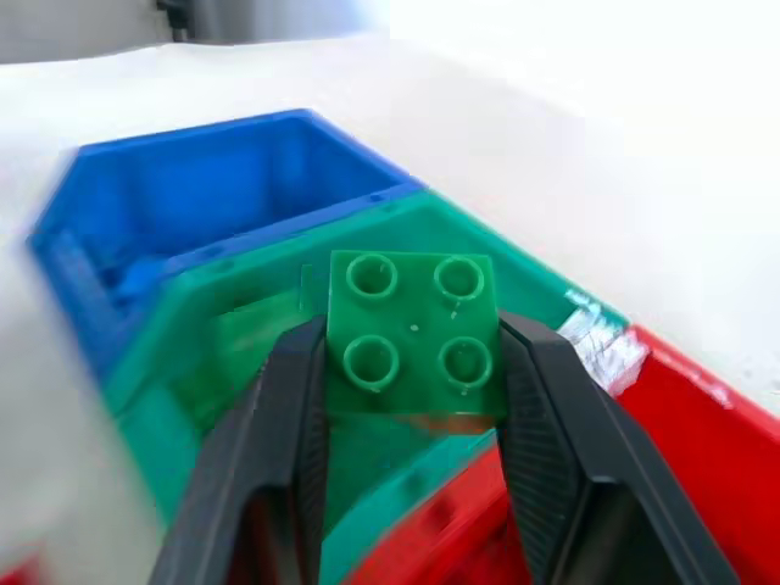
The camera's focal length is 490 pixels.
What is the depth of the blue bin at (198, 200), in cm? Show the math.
Real size ≈ 18.5 cm
Edges: (53, 287), (327, 123)
Size in the image = √((327 − 53)² + (287 − 123)²) = 319 px
Depth = focal length × real size ÷ size in the image = 490 × 18.5 ÷ 319 = 28.4 cm
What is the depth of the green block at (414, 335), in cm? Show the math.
Real size ≈ 3.0 cm
Edges: (327, 333), (497, 338)
Size in the image = √((497 − 327)² + (338 − 333)²) = 170 px
Depth = focal length × real size ÷ size in the image = 490 × 3.0 ÷ 170 = 8.6 cm
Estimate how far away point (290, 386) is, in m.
0.068
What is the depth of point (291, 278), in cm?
21.8
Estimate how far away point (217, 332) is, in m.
0.204
